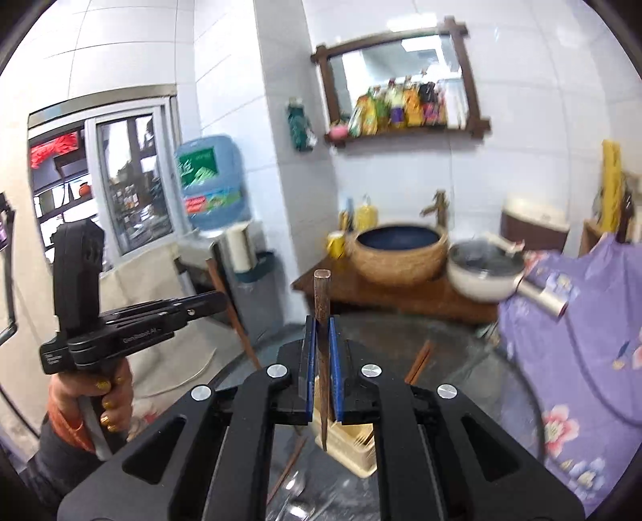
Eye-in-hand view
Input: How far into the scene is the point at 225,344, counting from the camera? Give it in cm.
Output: ~116.7 centimetres.
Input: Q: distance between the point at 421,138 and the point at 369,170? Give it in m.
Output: ~0.307 metres.
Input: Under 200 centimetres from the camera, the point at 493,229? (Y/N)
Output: Y.
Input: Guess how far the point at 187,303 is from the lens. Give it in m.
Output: ~0.179 metres.
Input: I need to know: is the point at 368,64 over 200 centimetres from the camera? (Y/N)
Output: N.
